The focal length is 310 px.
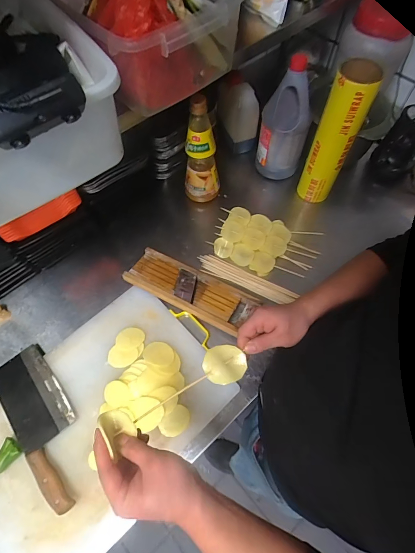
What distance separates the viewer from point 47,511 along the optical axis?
539 millimetres

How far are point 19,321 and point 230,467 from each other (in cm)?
93.5

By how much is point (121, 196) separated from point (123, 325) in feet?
1.146

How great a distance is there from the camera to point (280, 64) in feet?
3.280

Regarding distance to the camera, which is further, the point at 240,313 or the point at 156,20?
the point at 240,313

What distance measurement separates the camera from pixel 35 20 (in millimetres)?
510

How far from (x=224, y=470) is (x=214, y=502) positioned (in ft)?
3.498

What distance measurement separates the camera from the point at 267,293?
73.2cm

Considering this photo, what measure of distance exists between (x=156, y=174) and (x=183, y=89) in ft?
0.991

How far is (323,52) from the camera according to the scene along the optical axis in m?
1.138

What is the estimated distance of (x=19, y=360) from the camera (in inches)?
25.53

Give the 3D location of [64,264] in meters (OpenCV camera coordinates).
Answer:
(-0.351, -0.029, 0.763)

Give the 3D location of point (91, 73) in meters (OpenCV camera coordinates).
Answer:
(-0.163, -0.286, 0.439)

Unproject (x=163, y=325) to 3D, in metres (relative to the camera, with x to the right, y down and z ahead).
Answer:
(-0.096, 0.108, 0.681)

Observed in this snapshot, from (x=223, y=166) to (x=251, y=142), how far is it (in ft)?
0.353

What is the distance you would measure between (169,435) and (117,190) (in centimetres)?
58.3

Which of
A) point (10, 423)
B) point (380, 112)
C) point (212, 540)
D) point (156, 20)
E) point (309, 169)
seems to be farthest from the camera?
point (380, 112)

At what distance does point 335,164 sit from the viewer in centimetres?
73.9

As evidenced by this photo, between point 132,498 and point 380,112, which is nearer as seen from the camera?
point 132,498

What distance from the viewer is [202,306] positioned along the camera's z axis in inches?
26.67

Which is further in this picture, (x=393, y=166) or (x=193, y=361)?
(x=393, y=166)

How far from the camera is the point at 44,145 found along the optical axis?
389mm

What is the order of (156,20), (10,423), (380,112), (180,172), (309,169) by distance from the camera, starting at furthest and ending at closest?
(380,112) > (180,172) > (309,169) > (10,423) > (156,20)
